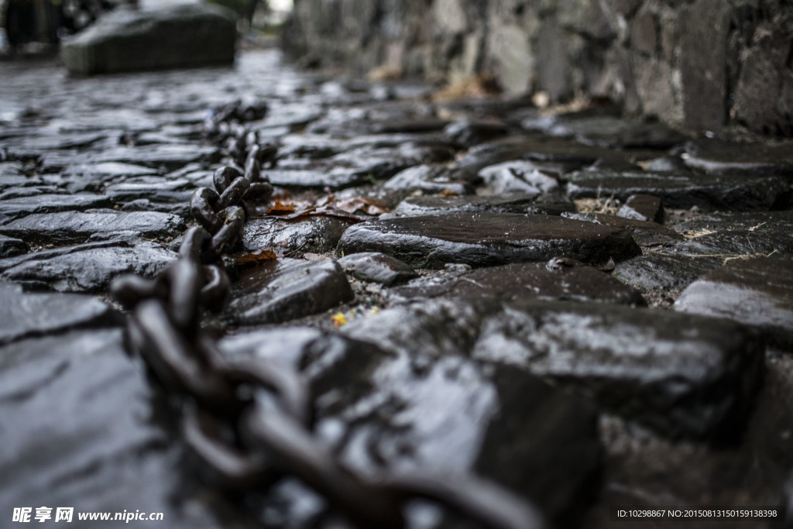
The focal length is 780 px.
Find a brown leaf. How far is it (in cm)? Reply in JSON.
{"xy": [362, 205], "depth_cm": 80.4}
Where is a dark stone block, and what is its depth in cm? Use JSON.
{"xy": [486, 239], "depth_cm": 64.4}
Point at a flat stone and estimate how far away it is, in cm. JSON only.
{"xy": [595, 355], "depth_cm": 46.2}
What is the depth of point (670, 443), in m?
0.438
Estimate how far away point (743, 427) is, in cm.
44.4
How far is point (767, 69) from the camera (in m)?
0.919
